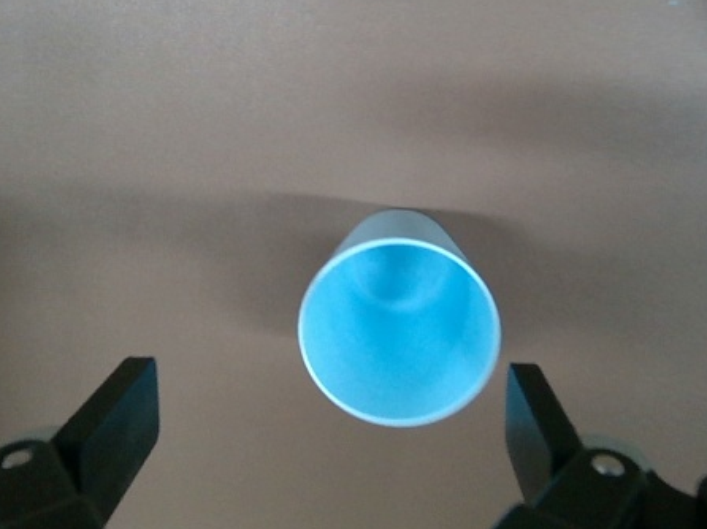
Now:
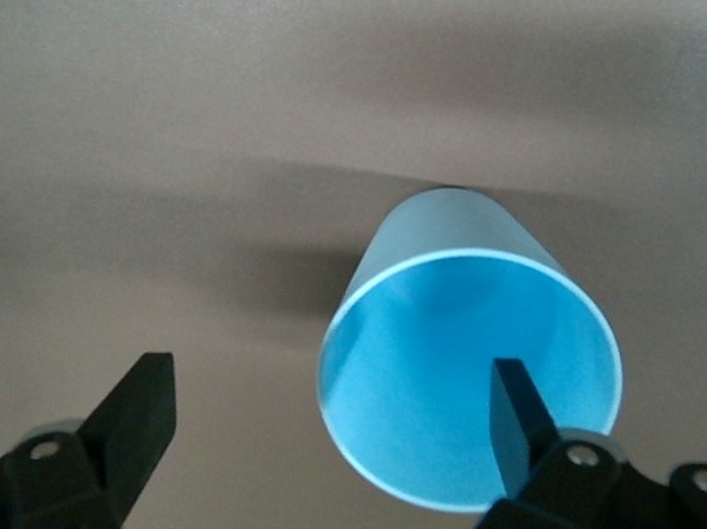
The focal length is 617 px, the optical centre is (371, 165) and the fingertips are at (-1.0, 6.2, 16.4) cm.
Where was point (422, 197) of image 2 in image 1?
[377, 216]
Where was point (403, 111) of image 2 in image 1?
[363, 154]
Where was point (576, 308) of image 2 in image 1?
[483, 305]
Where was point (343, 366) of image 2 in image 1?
[311, 326]
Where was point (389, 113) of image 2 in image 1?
[353, 155]
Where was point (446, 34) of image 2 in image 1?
[392, 98]
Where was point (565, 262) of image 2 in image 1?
[485, 264]
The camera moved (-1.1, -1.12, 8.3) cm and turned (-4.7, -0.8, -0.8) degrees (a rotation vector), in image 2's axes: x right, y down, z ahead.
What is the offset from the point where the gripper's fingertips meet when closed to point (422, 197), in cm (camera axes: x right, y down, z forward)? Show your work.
Same point in image 1: (377, 216)
Lens distortion: small
Without the rotation = (377, 216) rotated by (4.7, 0.8, 0.8) degrees = (385, 165)
Shift in x = 385 - 422 = -37 px
Pixels from centre = 385 - 371 = 14 px
Depth = (focal length × move right - pixels from centre × move ahead) / shift = (617 × (-1.1) - 14 × 8.3) / (-37) = (-678.7 - 116.2) / (-37) = -794.9 / (-37) = 21.5 cm
Right of the camera = (x - centre x) × depth / focal length = (422 - 371) × 21.5 / 617 = 1.8 cm
Down from the camera = (y - centre y) × depth / focal length = (197 - 165) × 21.5 / 617 = 1.1 cm
Offset = (right, down, depth) - fingertips = (1.8, 1.1, 21.5) - (-1.0, 6.2, 16.4) = (2.8, -5.1, 5.1) cm
Is that point where the fingertips would close? no
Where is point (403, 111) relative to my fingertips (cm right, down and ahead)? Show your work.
Same point in image 1: (363, 154)
Lens distortion: small
Without the rotation = (363, 154) rotated by (4.7, 0.8, 0.8) degrees = (372, 103)
Shift in x = 372 - 403 = -31 px
Pixels from centre = 372 - 371 = 1 px
Depth = (focal length × move right - pixels from centre × move ahead) / shift = (617 × (-1.1) - 1 × 8.3) / (-31) = (-678.7 - 8.3) / (-31) = -687 / (-31) = 22.2 cm
Right of the camera = (x - centre x) × depth / focal length = (403 - 371) × 22.2 / 617 = 1.2 cm
Down from the camera = (y - centre y) × depth / focal length = (111 - 165) × 22.2 / 617 = -1.9 cm
Offset = (right, down, depth) - fingertips = (1.2, -1.9, 22.2) - (-1.0, 6.2, 16.4) = (2.2, -8.1, 5.8) cm
Is that point where the fingertips would close? no
